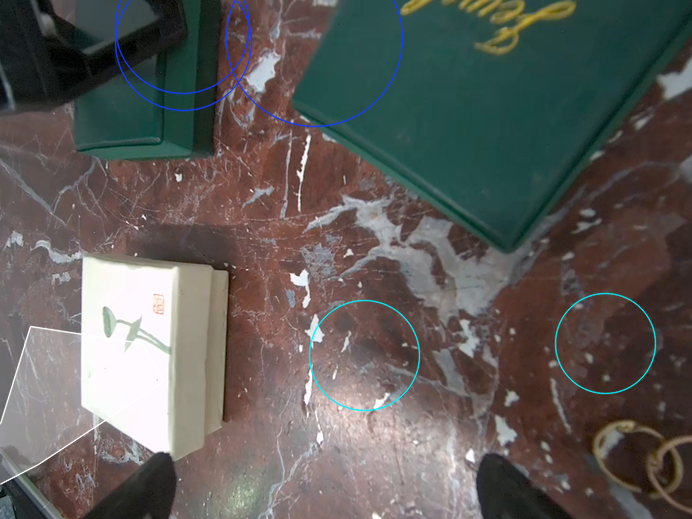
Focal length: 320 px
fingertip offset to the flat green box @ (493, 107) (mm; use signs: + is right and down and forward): +42, -89, +27
